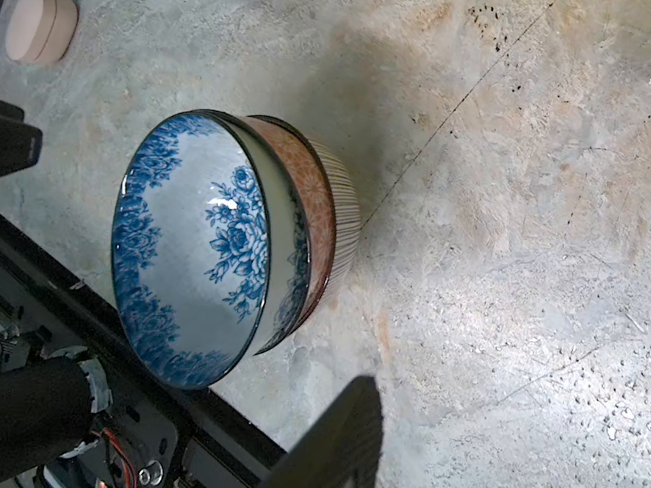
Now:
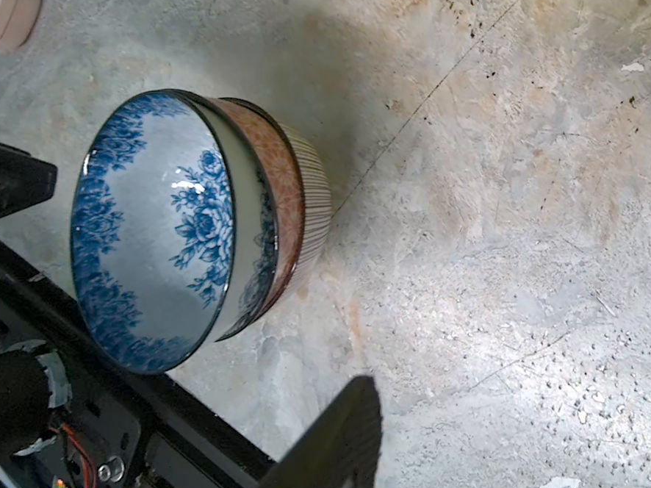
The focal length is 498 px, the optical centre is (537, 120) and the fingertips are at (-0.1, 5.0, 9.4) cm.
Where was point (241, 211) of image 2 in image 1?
[275, 229]
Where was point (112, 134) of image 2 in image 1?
[149, 153]
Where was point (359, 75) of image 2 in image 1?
[385, 89]
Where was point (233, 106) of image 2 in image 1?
[265, 125]
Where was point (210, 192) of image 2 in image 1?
[243, 207]
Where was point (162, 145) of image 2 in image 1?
[196, 163]
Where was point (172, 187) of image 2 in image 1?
[206, 203]
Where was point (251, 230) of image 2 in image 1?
[285, 249]
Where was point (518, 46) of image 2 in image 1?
[543, 60]
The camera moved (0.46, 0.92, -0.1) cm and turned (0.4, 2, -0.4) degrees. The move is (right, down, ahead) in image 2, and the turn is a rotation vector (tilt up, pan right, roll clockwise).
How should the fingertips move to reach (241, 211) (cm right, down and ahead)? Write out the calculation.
Match in image 1: (275, 229)
Lens distortion: small
With the camera's turn undone = (275, 229) rotated by (-0.4, -2, 0.4) degrees = (251, 233)
Disparity in y = 233 − 211 = 22 px
Pixels from centre = 233 − 120 = 113 px
Depth = (focal length × move down − pixels from centre × move ahead) / disparity = (498 × 0.92 − 113 × (-0.1)) / 22 = (458.16 − (-11.3)) / 22 = 469.46 / 22 = 21.3 cm
Right of the camera ≈ -12.7 cm
Down from the camera ≈ 3.7 cm
From the fingertips = (right, down, depth) − fingertips = (-12.7, 3.7, 21.3) − (-0.1, 5.0, 9.4) = (-12.6, -1.3, 11.9) cm
Would closing now pinch that exact spot? no
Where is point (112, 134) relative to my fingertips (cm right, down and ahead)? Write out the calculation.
Match in image 1: (149, 153)
Lens distortion: small, but non-square pixels can throw off triangulation
Depth ≈ 24.5 cm
Right of the camera ≈ -21.1 cm
Down from the camera ≈ 0.7 cm
From the fingertips = (right, down, depth) − fingertips = (-21.1, 0.7, 24.5) − (-0.1, 5.0, 9.4) = (-21.0, -4.3, 15.1) cm
Would closing now pinch that exact spot? no
